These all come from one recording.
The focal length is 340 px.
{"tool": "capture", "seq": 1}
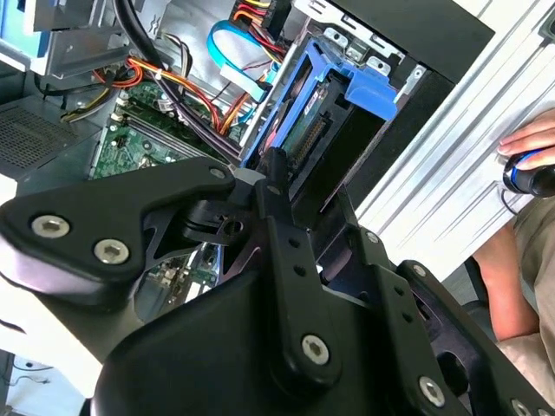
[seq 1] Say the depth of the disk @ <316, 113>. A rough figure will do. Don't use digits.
fourteen centimetres
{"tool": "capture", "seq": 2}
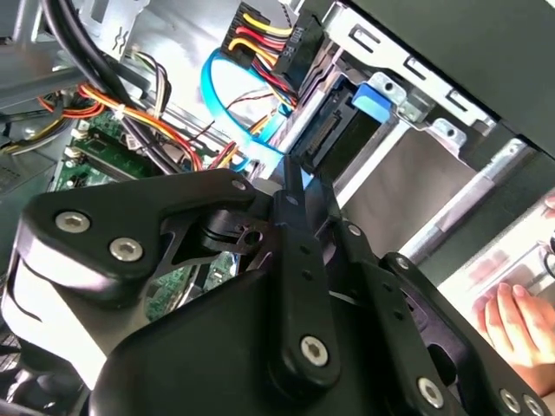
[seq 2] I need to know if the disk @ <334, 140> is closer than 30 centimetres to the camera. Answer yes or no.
yes
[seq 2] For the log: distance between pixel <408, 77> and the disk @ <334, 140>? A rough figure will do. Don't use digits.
four centimetres
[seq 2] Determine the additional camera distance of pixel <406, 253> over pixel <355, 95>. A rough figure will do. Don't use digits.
three centimetres
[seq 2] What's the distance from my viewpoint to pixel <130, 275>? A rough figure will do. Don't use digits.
seven centimetres
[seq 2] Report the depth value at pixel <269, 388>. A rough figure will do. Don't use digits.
six centimetres
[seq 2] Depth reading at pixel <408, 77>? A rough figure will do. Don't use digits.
thirteen centimetres
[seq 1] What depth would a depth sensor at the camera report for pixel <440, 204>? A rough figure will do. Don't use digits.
forty-six centimetres
